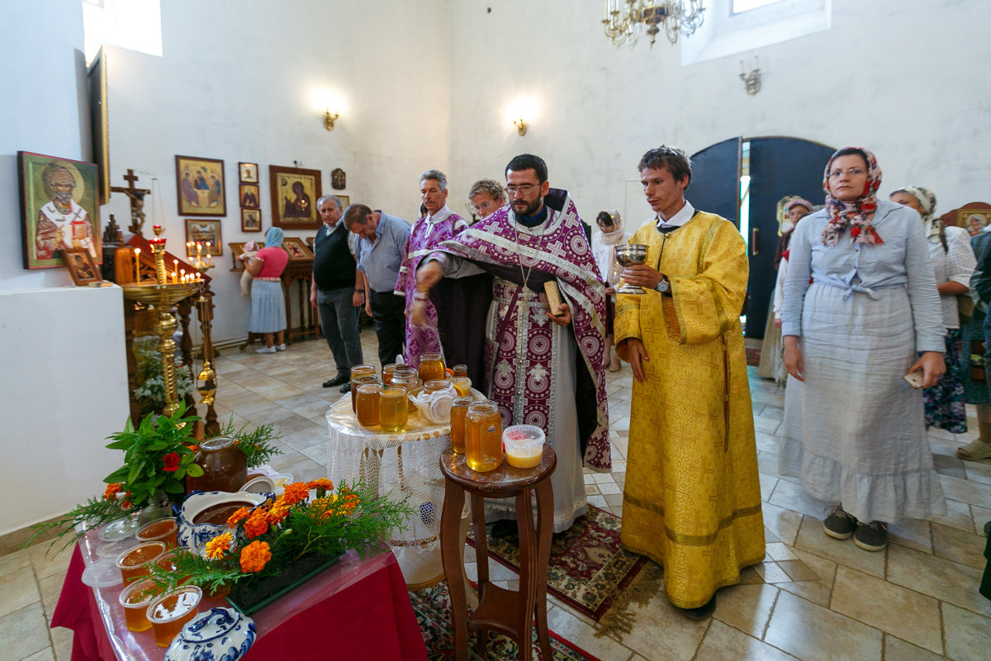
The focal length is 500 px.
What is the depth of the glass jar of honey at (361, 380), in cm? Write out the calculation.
Opposite edges: (354, 367), (356, 409)
Actual size ~ 16.6 cm
Size in pixels = sqrt((356 - 354)**2 + (409 - 367)**2) = 42 px
Distance = focal length * actual size / size in pixels = 500 * 16.6 / 42 = 197.6 cm
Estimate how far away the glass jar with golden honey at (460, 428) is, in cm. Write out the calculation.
Opposite edges: (466, 395), (457, 453)
Actual size ~ 19.2 cm
Size in pixels = sqrt((466 - 457)**2 + (453 - 395)**2) = 59 px
Distance = focal length * actual size / size in pixels = 500 * 19.2 / 59 = 162.7 cm
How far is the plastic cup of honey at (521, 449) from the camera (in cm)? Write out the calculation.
Opposite edges: (523, 424), (523, 468)
Actual size ~ 13.1 cm
Size in pixels = 468 - 424 = 44 px
Distance = focal length * actual size / size in pixels = 500 * 13.1 / 44 = 148.9 cm
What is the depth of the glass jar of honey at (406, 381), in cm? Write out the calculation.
Opposite edges: (409, 367), (409, 412)
Actual size ~ 18.0 cm
Size in pixels = 412 - 367 = 45 px
Distance = focal length * actual size / size in pixels = 500 * 18.0 / 45 = 200.0 cm
